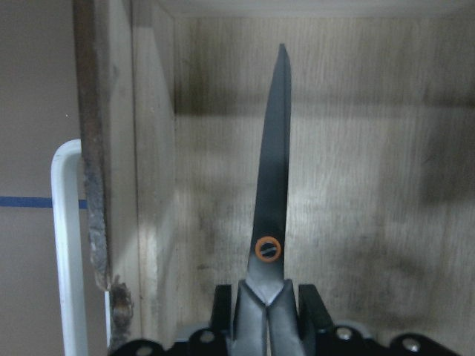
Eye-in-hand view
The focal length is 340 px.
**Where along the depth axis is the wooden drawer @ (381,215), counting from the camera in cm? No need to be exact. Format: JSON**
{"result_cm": 20}

